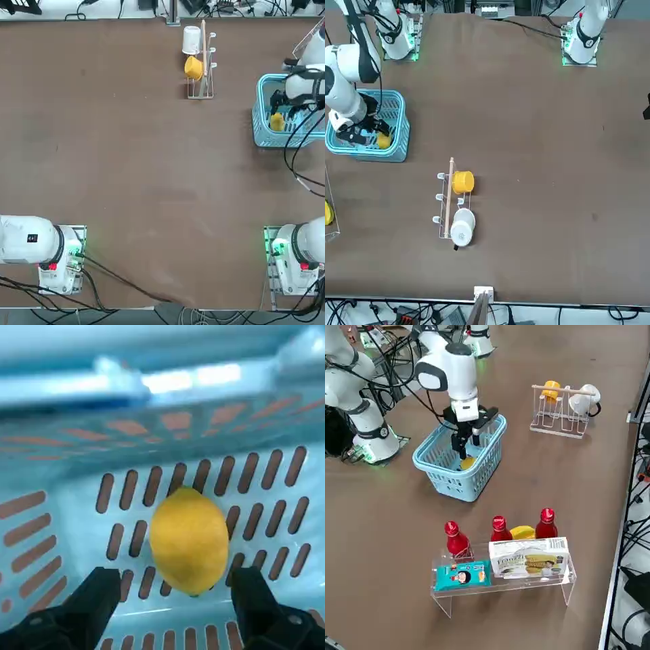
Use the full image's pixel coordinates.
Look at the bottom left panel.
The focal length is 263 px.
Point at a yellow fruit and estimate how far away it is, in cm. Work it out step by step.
Pixel: (189, 540)
Edges: (156, 509), (222, 575)
Apparent span = sqrt((222 - 156)^2 + (575 - 509)^2) = 93 px
Actual span ≈ 7.4 cm
Distance from the camera = focal length * actual span / apparent span = 263 * 7.4 / 93 = 20.9 cm
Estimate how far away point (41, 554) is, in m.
0.20
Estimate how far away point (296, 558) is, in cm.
25.7
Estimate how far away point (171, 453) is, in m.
0.23
